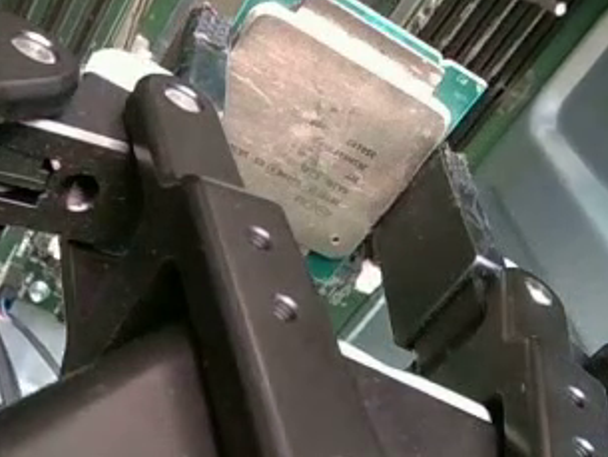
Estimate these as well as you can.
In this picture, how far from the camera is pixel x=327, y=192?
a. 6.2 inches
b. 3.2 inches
a. 6.2 inches
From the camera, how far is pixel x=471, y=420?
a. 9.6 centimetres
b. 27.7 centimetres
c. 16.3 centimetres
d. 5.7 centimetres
a. 9.6 centimetres
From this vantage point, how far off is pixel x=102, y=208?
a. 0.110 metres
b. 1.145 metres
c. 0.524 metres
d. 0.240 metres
a. 0.110 metres
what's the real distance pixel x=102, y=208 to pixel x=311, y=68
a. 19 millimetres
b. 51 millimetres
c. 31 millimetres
b. 51 millimetres
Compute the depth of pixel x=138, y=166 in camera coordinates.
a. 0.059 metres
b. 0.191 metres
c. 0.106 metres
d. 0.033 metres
c. 0.106 metres
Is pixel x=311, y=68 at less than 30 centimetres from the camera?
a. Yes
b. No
a. Yes
